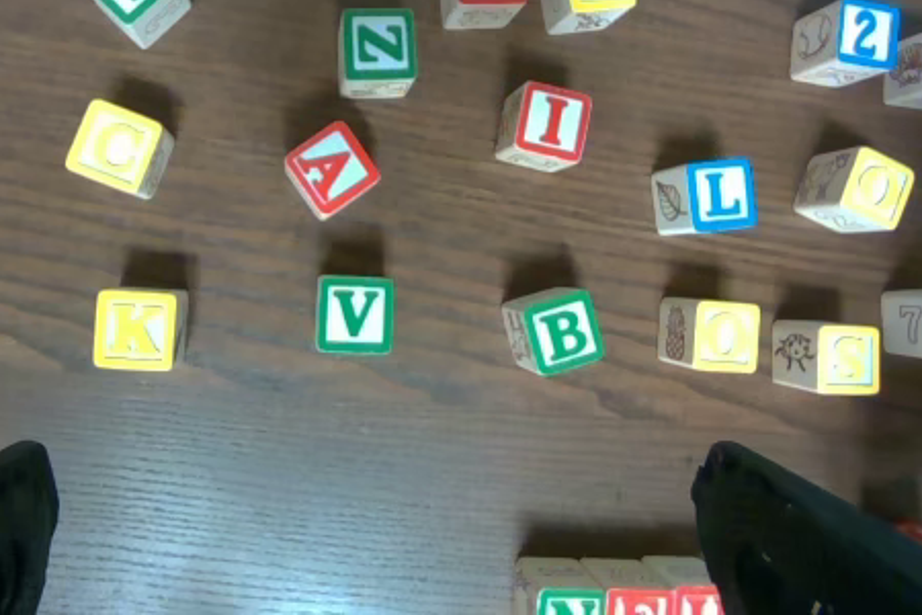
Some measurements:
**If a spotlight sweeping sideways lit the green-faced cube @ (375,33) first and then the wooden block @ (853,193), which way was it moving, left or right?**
Right

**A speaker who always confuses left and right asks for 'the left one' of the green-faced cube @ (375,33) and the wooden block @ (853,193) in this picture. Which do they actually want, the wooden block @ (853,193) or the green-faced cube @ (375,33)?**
The wooden block

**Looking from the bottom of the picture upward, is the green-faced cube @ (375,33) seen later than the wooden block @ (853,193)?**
Yes

